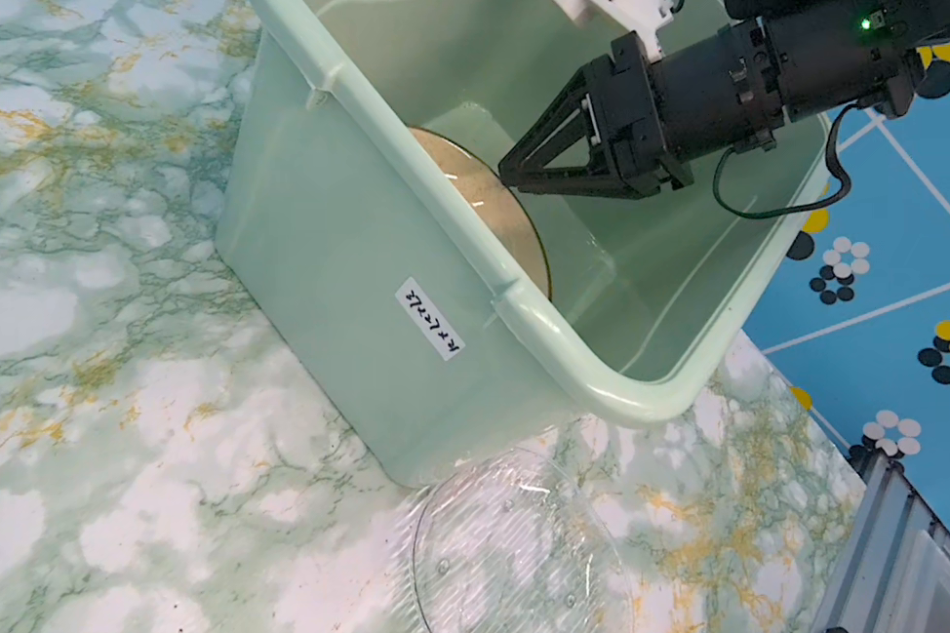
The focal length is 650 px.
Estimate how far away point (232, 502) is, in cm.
34.9
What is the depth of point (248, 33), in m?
0.515
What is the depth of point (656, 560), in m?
0.458
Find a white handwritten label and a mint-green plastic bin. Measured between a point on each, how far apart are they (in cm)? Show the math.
White handwritten label: pixel (413, 296), depth ≈ 29.3 cm
Mint-green plastic bin: pixel (413, 23), depth ≈ 41.1 cm
Difference in the image plane ≈ 16.1 cm
Depth difference = 41.1 − 29.3 = 11.8 cm
Total distance = √(difference in the image plane² + depth difference²) = √(16.1² + 11.8²) = 20.0 cm
